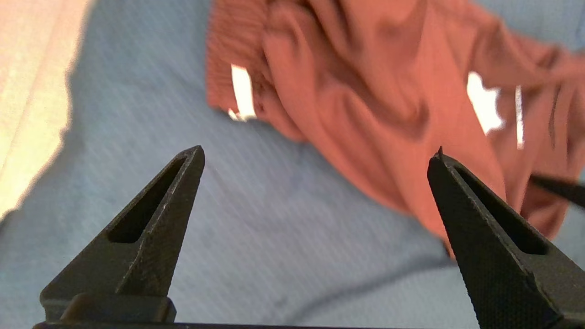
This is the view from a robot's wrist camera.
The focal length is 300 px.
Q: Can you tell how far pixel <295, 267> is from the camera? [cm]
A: 25.7
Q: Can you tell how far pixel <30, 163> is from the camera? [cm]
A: 21.7
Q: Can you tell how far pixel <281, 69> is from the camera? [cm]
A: 19.4
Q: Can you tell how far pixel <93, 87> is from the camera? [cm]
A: 21.8
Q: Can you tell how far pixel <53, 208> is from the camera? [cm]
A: 21.4
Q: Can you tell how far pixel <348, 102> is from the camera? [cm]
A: 21.7
